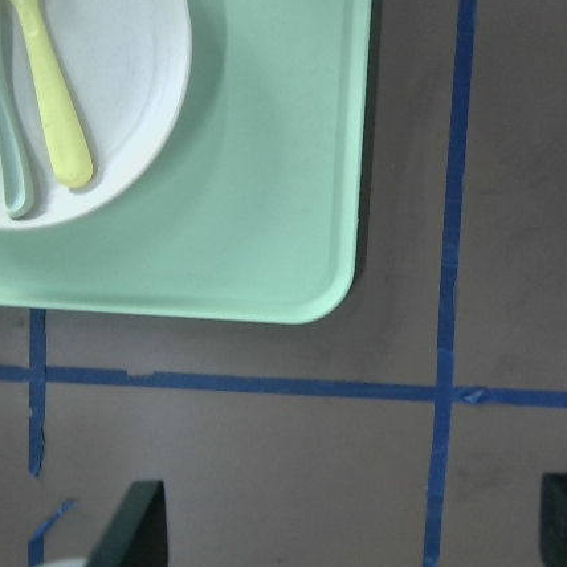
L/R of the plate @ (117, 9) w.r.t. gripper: left
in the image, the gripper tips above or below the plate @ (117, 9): below
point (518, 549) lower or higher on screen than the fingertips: lower
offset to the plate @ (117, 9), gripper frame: 11.8 cm to the left / 18.3 cm up / 20.2 cm forward
